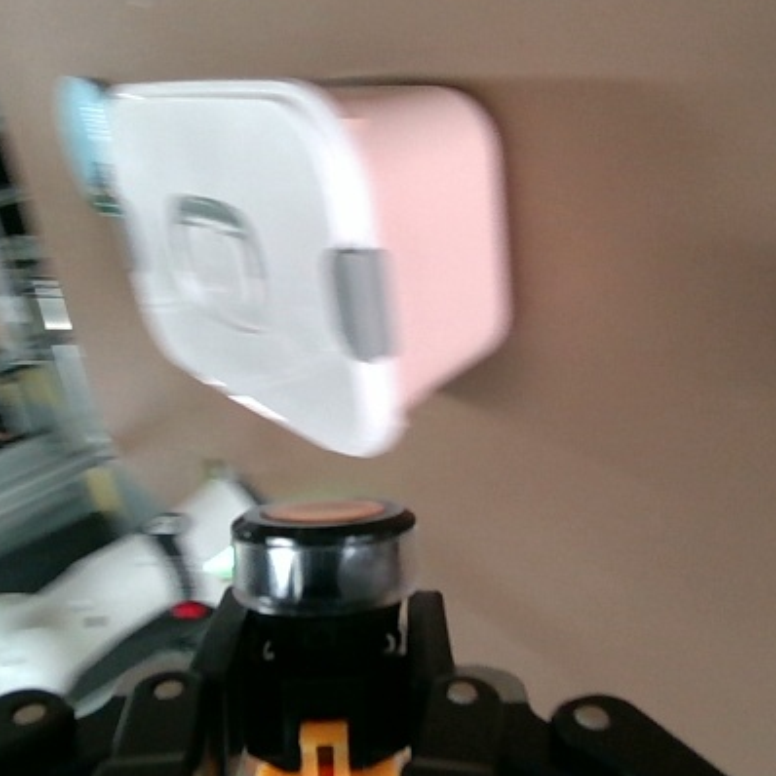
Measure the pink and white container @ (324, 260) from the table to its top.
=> The pink and white container @ (324, 260) stands 153 millimeters high.
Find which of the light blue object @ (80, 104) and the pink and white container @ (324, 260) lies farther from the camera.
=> Of the light blue object @ (80, 104) and the pink and white container @ (324, 260), the more remote from the camera is the light blue object.
